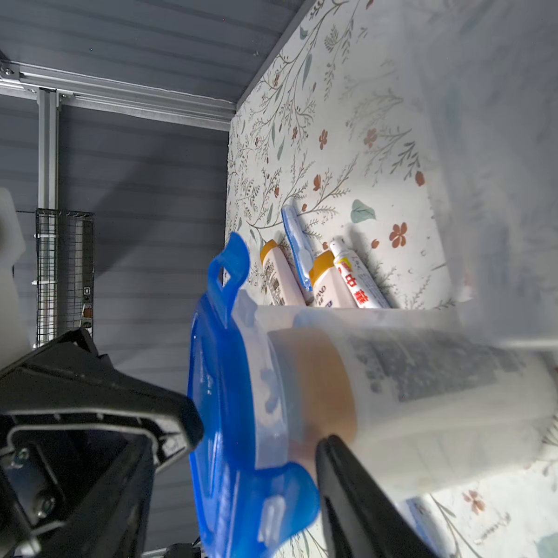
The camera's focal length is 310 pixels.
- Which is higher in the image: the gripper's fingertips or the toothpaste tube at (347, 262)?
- The toothpaste tube at (347, 262) is higher in the image.
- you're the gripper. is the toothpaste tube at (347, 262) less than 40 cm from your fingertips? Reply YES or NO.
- YES
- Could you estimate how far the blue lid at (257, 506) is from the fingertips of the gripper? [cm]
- Distance is 1.4 cm.
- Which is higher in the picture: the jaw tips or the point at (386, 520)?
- The jaw tips are higher in the picture.
